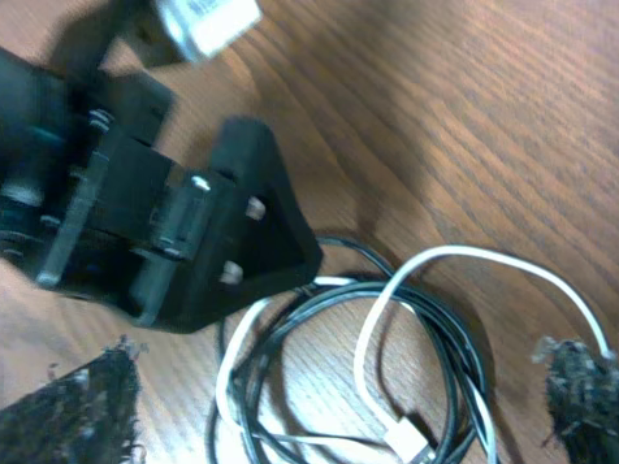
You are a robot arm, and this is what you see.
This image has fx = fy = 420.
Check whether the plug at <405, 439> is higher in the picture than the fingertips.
no
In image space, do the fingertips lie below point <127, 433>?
no
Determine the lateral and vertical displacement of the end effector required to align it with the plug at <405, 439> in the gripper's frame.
right by 33 mm and down by 96 mm
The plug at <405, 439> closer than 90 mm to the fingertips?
no
